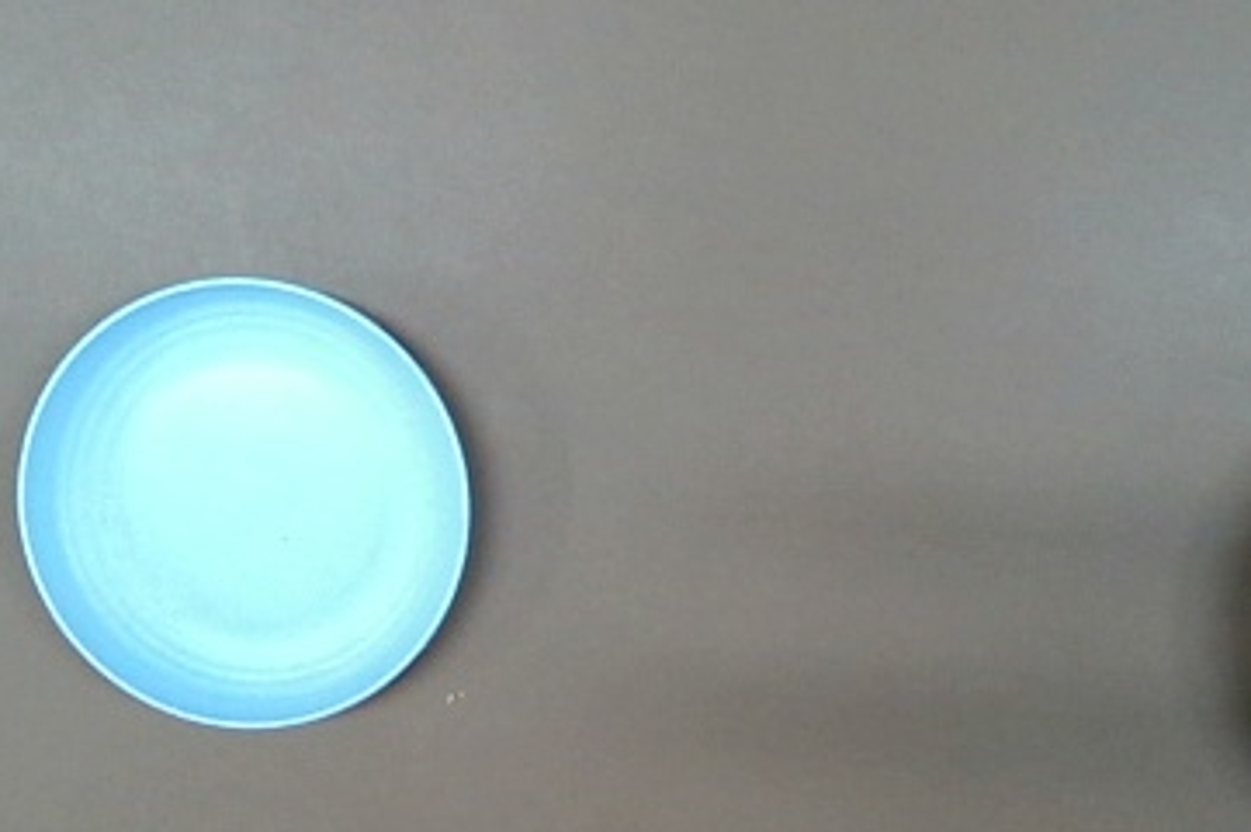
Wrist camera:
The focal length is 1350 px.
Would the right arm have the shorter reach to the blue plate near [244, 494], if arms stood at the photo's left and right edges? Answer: no
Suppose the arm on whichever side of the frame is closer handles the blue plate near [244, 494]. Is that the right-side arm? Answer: no
